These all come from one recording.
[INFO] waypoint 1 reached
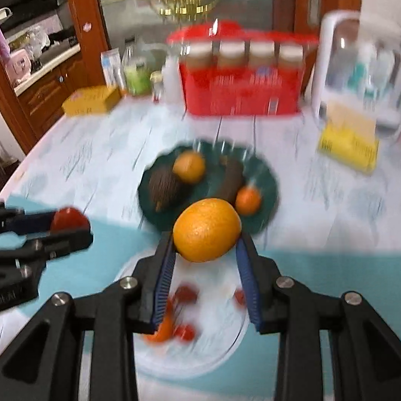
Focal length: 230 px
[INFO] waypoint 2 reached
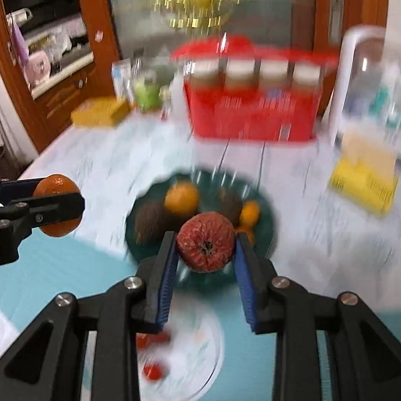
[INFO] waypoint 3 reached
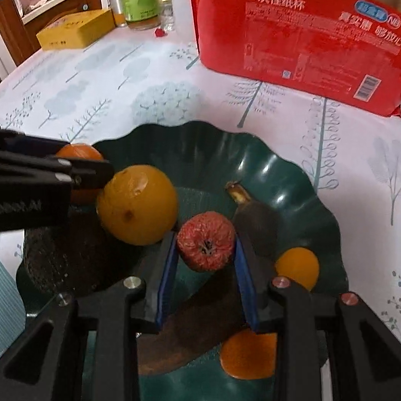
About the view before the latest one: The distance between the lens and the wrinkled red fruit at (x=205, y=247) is 10.7 cm.
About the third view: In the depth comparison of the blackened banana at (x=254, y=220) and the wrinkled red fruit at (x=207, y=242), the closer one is the wrinkled red fruit.
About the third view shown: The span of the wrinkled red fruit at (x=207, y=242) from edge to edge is 2.9 cm.
